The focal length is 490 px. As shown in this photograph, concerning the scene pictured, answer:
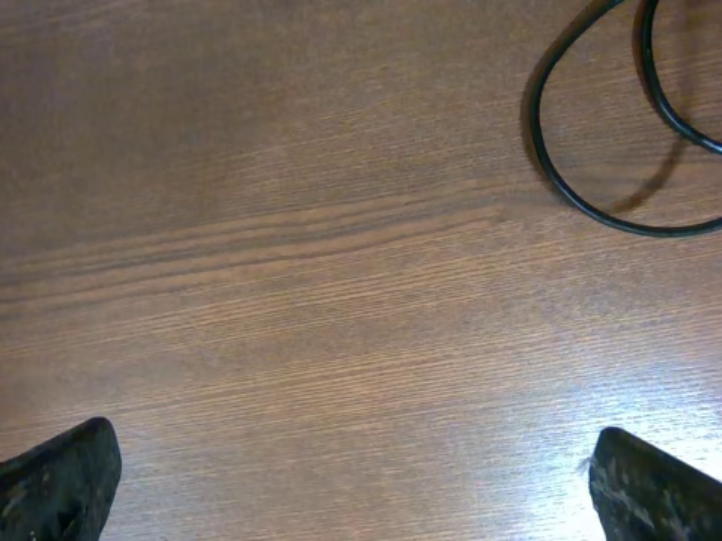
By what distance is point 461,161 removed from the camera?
288 millimetres

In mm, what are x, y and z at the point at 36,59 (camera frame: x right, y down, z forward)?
(-207, -135, 308)

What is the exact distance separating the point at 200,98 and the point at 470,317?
8.31 inches

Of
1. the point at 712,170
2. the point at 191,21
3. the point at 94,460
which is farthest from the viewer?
the point at 191,21

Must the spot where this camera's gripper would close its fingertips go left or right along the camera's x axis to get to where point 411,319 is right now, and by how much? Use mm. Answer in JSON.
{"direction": "right", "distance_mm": 30}

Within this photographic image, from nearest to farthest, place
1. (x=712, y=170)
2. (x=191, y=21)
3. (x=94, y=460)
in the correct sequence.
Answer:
1. (x=94, y=460)
2. (x=712, y=170)
3. (x=191, y=21)

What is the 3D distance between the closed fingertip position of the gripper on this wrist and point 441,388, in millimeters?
199

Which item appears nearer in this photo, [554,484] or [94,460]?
[94,460]

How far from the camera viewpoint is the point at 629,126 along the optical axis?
281mm

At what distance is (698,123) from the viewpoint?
279mm

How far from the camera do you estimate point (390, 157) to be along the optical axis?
29.1 centimetres

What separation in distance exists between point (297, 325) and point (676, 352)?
0.718 feet

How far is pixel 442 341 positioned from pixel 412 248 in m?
0.057

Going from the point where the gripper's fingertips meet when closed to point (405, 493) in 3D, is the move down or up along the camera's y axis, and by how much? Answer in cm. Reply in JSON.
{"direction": "down", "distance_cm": 9.6}

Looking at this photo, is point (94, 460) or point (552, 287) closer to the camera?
point (94, 460)

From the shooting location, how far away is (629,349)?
10.96 inches

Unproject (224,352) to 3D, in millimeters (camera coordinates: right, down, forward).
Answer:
(-82, 50, 295)

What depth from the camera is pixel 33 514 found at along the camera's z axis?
0.071 metres

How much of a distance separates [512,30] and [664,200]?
0.133m

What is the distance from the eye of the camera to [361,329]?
28.9 centimetres

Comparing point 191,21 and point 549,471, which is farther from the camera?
point 191,21

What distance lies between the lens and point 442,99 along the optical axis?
289mm

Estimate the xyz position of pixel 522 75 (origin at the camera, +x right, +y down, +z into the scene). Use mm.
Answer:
(95, -115, 286)

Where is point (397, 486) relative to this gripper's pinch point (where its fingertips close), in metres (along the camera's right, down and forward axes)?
(0.022, 0.092, 0.191)

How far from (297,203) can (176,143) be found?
0.278ft

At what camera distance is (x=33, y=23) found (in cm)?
30.9

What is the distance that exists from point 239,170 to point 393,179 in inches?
3.68
